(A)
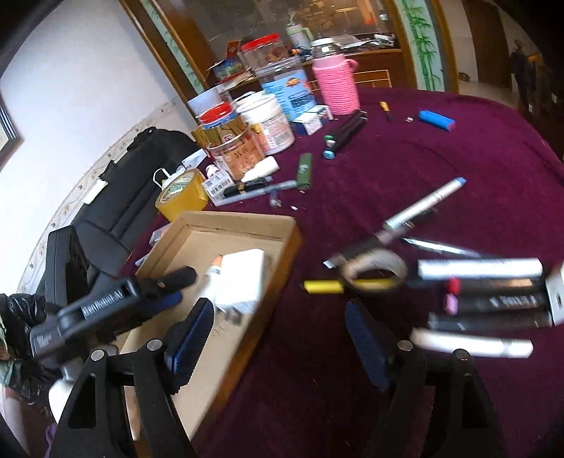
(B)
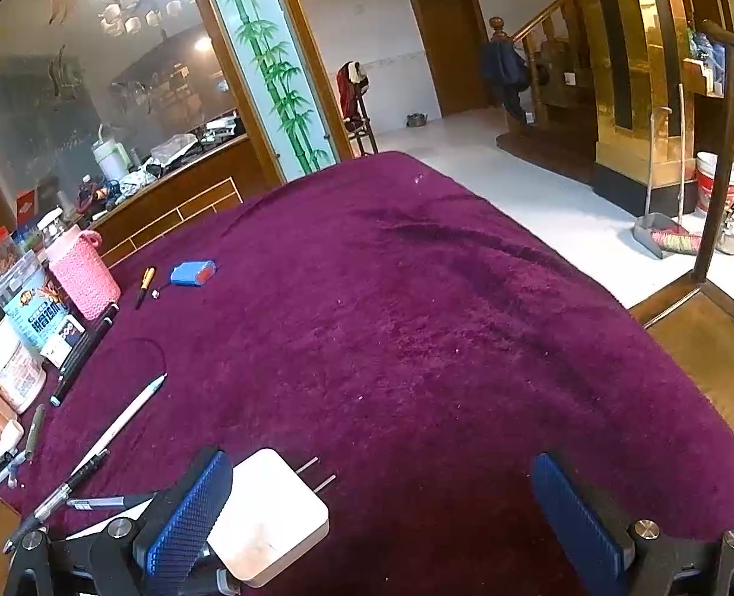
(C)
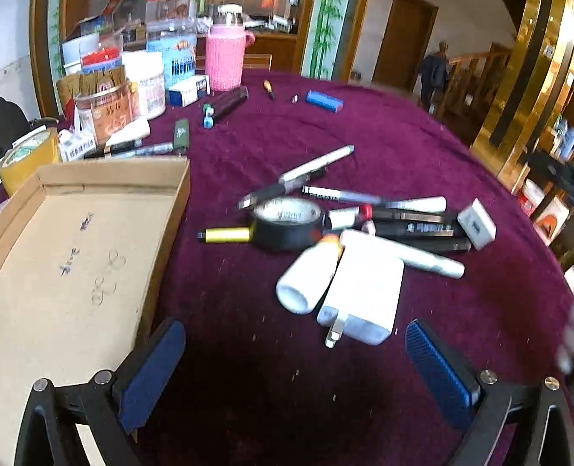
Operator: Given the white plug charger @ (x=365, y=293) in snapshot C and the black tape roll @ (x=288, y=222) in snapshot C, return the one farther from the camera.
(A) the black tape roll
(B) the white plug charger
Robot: (A)
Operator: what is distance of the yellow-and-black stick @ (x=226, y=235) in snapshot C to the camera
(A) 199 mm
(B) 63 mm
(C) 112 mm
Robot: (A)
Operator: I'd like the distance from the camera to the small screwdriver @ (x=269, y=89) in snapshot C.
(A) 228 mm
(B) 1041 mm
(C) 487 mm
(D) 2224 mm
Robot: (C)
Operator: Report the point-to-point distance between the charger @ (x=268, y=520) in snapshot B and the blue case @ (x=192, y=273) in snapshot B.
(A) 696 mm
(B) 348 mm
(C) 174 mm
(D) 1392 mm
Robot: (B)
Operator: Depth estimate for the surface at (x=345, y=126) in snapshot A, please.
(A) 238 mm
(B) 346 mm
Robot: (B)
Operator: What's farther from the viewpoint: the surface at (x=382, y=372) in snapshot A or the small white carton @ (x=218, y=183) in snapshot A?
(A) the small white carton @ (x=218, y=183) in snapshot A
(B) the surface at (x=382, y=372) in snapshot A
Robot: (A)
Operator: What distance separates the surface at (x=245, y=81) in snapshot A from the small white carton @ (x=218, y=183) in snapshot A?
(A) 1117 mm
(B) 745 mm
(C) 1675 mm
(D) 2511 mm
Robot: (A)
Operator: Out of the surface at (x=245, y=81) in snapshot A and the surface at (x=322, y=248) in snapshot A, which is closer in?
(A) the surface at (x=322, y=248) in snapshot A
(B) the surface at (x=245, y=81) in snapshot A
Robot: (A)
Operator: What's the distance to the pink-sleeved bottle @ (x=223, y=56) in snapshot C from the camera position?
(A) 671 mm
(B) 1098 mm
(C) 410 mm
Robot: (C)
